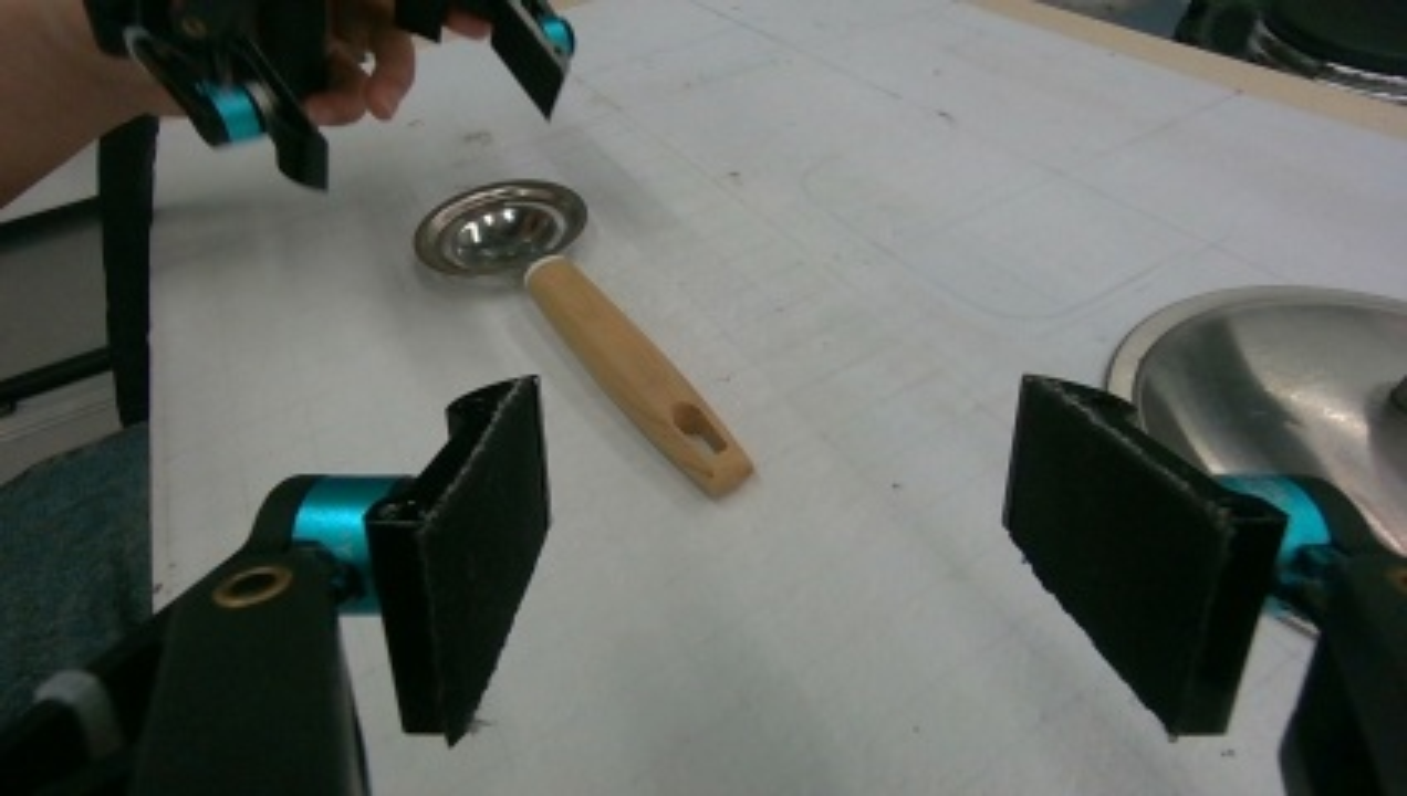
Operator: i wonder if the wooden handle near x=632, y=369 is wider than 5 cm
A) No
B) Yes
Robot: A
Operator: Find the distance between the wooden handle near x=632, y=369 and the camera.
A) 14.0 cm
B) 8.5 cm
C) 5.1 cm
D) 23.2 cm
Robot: D
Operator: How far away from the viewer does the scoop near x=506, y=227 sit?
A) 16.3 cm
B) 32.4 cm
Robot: B
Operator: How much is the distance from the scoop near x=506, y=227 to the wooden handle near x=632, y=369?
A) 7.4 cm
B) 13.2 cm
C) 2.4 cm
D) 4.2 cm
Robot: B
